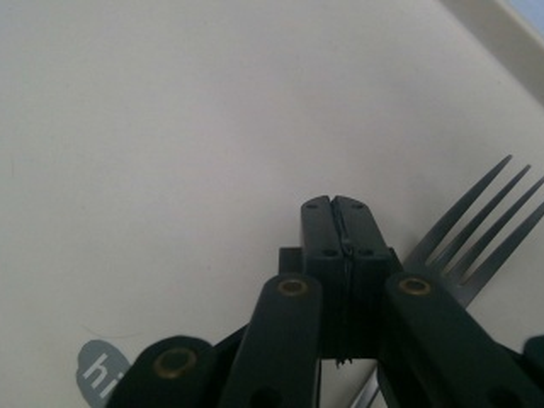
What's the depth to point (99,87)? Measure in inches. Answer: 6 in.
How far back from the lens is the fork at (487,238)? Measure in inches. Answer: 5 in.
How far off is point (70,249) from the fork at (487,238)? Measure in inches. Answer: 6 in.
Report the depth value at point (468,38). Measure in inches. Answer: 5 in.
